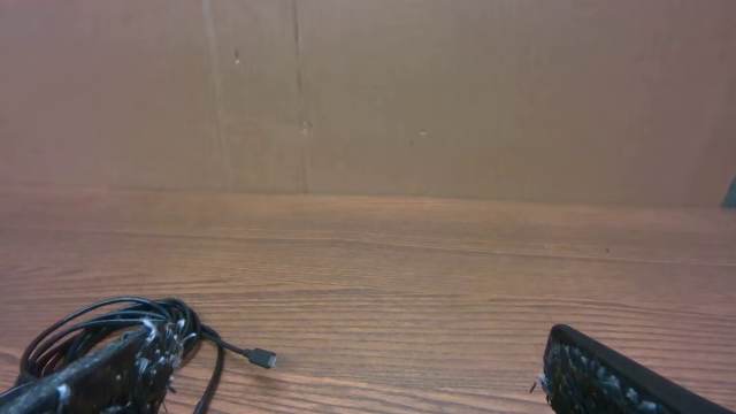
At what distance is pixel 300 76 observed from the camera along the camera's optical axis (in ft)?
1.907

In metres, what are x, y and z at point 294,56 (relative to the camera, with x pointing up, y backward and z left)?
(0.227, -0.570, 0.107)

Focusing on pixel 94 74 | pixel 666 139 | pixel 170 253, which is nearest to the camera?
pixel 170 253

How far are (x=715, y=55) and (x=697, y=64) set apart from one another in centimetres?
2.1

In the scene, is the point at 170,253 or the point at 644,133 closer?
the point at 170,253

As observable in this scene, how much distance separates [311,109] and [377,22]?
166 mm

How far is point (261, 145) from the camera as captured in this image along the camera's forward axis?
2.091ft

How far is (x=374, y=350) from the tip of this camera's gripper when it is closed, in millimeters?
257

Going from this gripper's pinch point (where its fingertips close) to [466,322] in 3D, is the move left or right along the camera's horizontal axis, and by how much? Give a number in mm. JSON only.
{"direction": "right", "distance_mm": 99}

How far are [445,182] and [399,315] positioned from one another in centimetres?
30.5

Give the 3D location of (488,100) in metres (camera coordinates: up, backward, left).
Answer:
(0.157, -0.559, -0.186)

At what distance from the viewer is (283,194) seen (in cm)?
65.3

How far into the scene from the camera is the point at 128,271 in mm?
447

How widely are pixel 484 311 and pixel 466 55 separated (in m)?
0.362

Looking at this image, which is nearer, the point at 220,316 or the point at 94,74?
the point at 220,316

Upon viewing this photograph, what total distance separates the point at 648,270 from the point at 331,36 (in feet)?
1.694

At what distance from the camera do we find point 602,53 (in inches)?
20.18

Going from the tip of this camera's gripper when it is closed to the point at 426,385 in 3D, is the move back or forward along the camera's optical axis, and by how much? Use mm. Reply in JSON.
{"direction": "forward", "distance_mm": 204}

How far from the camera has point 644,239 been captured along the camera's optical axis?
49.7cm

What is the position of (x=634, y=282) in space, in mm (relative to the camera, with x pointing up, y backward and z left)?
(-86, -414, -302)

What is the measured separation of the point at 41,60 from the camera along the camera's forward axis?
0.622 meters

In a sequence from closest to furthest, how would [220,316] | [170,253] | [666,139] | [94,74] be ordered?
[220,316] → [170,253] → [666,139] → [94,74]

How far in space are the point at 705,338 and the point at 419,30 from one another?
48.1cm

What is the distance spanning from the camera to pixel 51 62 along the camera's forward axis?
0.622 meters

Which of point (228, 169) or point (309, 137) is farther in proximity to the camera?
point (228, 169)

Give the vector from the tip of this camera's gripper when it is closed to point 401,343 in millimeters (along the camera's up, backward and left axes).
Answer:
(-91, -245, -34)

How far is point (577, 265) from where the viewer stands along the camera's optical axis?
44.6 cm
